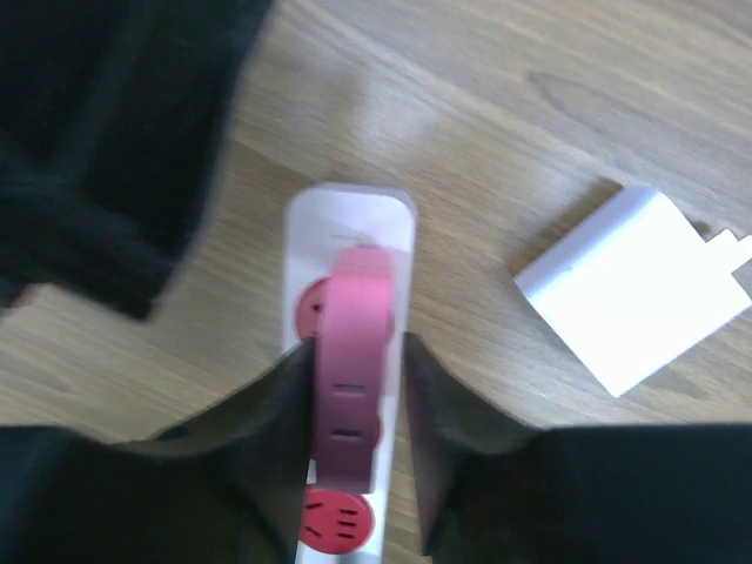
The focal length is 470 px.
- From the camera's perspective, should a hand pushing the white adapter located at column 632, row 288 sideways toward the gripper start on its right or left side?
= right
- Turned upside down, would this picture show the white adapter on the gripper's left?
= yes
